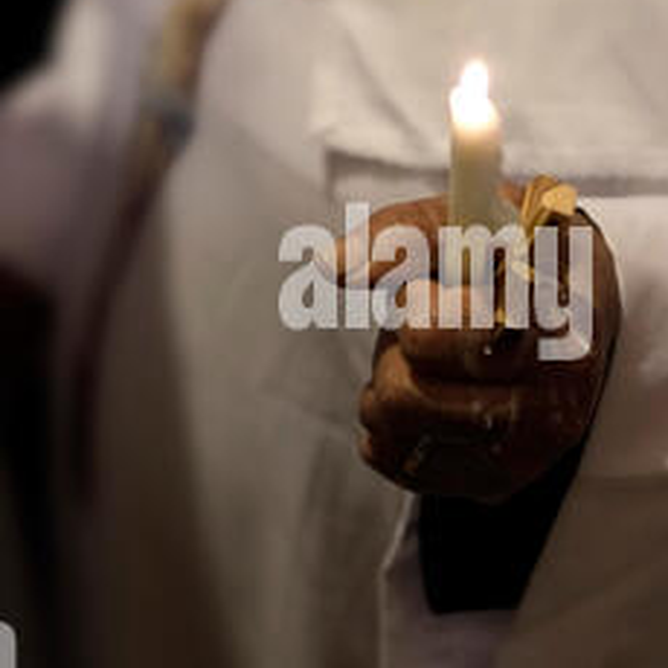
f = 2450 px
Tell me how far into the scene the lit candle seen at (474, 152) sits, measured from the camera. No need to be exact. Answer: 81 cm
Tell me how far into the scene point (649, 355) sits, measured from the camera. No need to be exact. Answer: 91 cm
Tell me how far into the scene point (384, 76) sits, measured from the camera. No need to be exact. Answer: 102 cm
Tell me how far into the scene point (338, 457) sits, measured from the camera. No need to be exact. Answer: 99 cm
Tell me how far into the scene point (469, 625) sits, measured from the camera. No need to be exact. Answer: 96 cm
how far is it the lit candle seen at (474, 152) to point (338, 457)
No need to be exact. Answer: 22 cm
